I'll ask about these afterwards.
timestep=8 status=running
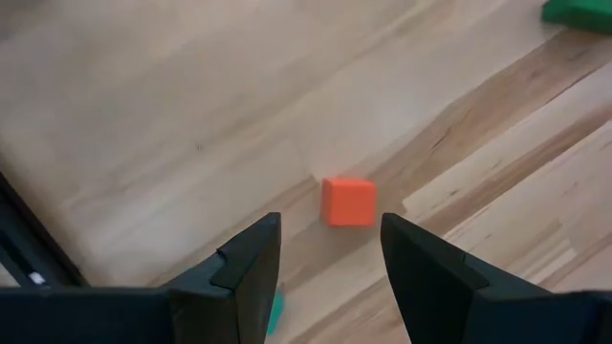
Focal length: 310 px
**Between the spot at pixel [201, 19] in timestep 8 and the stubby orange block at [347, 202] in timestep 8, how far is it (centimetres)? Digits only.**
15.4

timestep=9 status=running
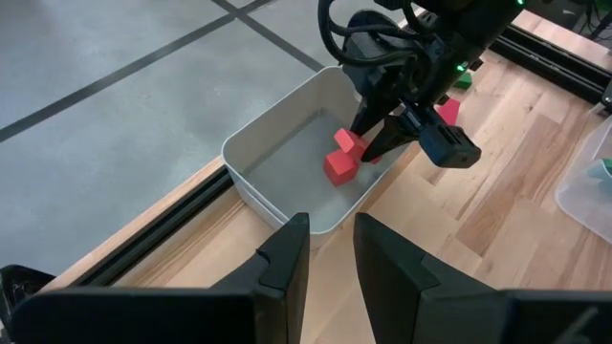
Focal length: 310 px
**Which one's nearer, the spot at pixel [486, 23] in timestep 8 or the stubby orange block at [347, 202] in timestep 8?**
stubby orange block at [347, 202] in timestep 8

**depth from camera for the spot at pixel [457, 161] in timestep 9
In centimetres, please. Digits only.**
25.2

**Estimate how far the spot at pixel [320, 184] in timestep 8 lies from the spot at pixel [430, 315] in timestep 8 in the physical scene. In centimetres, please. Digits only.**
15.5

